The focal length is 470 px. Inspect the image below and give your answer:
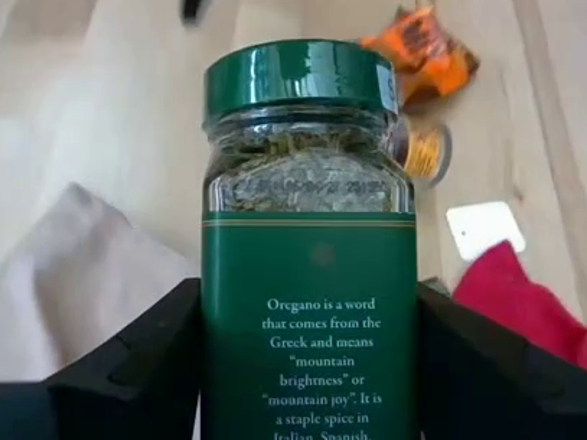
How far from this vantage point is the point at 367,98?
0.094m

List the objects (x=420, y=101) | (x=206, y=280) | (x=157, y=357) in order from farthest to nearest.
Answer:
1. (x=420, y=101)
2. (x=206, y=280)
3. (x=157, y=357)

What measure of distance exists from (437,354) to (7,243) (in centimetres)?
21.6

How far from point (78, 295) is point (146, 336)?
0.170m

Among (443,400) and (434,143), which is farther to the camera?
(434,143)

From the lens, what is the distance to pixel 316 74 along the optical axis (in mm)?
91

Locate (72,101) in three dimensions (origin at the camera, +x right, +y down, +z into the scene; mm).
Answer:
(-130, -70, 263)

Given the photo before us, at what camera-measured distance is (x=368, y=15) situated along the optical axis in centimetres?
36.4

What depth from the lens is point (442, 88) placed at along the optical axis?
320 mm

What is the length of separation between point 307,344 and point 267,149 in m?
0.038

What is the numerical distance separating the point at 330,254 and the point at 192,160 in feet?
0.645

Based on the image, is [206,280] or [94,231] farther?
[94,231]

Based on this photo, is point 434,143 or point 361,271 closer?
point 361,271

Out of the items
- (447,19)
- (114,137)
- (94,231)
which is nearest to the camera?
(94,231)

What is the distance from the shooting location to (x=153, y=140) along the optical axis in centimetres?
26.8

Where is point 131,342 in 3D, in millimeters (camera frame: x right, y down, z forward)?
(-25, 19, 71)

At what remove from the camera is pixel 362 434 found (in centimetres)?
8.5

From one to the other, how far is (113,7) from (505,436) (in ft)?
1.062

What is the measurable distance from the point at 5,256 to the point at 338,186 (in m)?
0.199

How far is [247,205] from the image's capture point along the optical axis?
0.290 ft

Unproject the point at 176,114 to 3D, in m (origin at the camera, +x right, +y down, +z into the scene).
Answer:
(-0.072, -0.064, 0.279)

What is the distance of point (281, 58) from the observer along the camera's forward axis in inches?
3.63

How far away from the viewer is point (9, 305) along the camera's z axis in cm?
20.9
